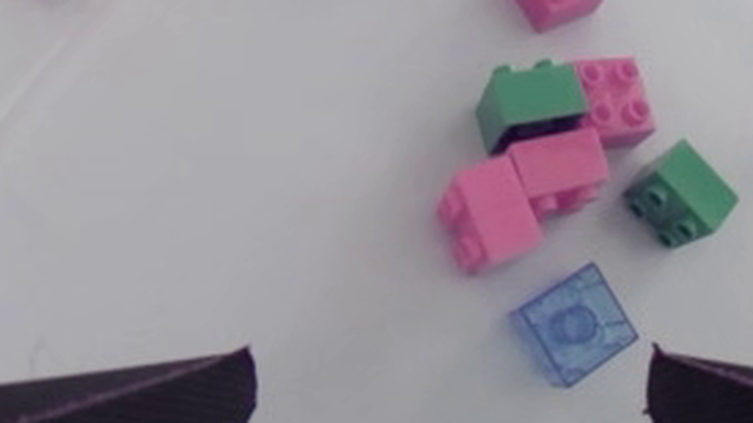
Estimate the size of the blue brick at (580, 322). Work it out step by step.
Real size ≈ 3.5 cm
Opposite edges: (533, 354), (618, 298)
Size in pixels = sqrt((618 - 533)^2 + (354 - 298)^2) = 102 px
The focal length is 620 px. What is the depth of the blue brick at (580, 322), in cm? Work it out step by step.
Depth = focal length * real size / size in pixels = 620 * 3.5 / 102 = 21.3 cm
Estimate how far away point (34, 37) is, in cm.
21.7
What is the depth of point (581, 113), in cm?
21.2
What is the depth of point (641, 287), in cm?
23.2
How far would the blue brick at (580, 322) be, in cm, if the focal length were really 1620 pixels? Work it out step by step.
Depth = focal length * real size / size in pixels = 1620 * 3.5 / 102 = 55.6 cm
